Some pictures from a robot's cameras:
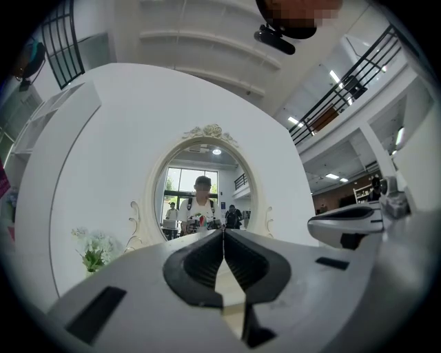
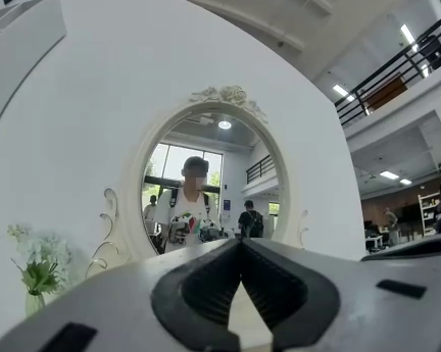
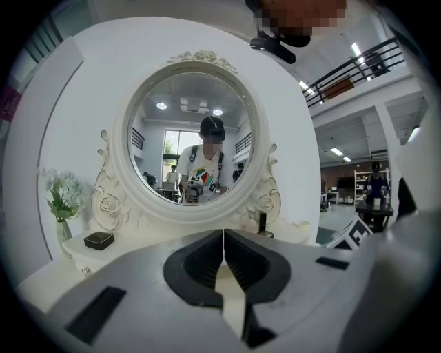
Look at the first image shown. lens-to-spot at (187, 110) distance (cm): 59.2
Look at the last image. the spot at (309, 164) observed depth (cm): 53.0
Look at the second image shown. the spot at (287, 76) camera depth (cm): 81.1
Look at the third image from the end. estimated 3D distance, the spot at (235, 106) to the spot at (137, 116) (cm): 77.6
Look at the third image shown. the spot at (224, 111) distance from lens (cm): 36.6
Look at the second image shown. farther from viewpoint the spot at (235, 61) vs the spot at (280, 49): spot at (280, 49)
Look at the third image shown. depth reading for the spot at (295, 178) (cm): 44.5
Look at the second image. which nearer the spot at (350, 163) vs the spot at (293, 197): spot at (293, 197)
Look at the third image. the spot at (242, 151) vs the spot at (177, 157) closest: spot at (177, 157)
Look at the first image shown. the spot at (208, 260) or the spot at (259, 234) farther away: spot at (259, 234)
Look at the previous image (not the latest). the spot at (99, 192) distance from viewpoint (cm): 34.4
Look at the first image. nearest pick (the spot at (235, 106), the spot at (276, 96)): spot at (235, 106)
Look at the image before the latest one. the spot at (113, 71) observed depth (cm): 44.3
